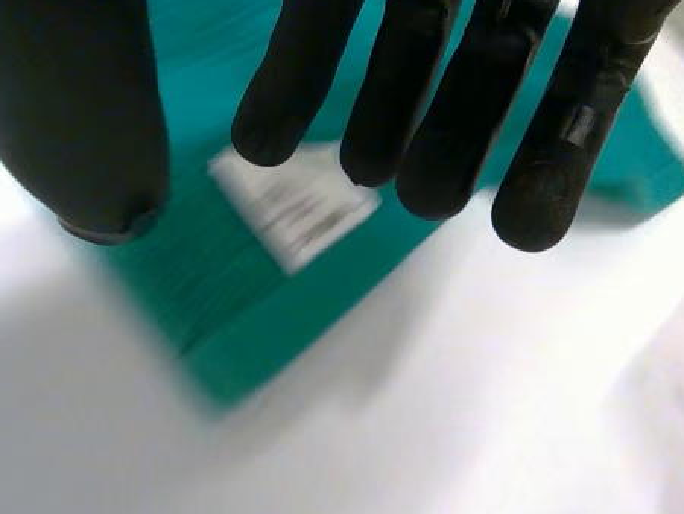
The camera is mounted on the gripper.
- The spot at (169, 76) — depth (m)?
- 0.201 metres.
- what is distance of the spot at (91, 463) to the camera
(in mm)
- 137 millimetres.
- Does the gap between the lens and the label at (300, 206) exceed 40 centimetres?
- No.
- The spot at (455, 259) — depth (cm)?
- 23.0 centimetres.
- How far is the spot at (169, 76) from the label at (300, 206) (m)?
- 0.062 metres.
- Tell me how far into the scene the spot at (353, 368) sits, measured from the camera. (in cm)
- 18.4 centimetres.
